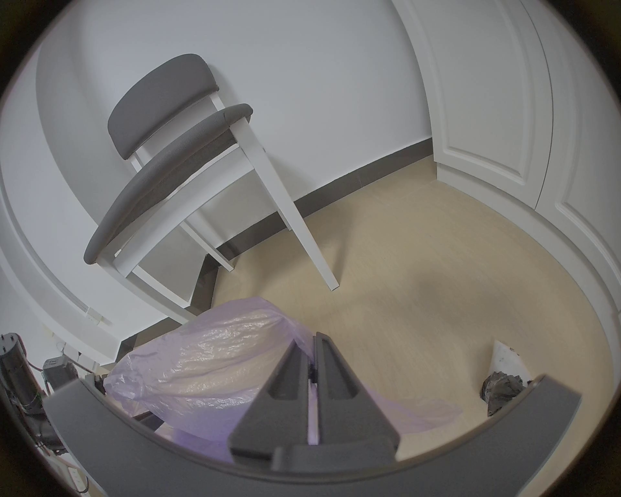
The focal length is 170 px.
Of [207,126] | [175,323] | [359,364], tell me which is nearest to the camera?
[207,126]

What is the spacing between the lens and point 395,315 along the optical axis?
331 mm

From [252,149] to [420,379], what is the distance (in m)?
0.475

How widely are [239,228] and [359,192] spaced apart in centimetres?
56.1

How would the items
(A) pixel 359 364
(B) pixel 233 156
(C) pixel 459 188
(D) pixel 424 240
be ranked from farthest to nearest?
(C) pixel 459 188
(D) pixel 424 240
(A) pixel 359 364
(B) pixel 233 156

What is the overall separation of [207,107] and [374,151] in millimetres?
677

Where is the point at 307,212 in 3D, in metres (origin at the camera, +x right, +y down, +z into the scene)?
(-0.011, -0.164, 0.742)

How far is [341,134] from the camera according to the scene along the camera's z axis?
1.900 feet

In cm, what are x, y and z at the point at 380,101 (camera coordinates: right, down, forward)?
(29.1, -60.5, 51.8)

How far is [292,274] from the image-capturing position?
0.547 meters

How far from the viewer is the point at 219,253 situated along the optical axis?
65.7 cm

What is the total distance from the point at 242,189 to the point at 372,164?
0.575 m

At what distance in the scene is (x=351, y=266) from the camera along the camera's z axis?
471 millimetres

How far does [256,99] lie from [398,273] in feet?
2.293

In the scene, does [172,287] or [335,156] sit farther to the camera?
[335,156]

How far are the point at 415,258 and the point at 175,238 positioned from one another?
86.2 centimetres

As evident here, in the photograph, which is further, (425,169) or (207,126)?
(425,169)

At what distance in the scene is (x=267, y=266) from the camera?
0.625 meters

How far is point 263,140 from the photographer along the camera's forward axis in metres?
0.529

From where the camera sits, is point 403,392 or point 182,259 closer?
point 403,392

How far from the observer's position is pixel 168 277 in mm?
475

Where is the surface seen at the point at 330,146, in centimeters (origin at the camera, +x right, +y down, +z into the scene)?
(8.1, -40.8, 59.9)

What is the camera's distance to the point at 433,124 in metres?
0.406
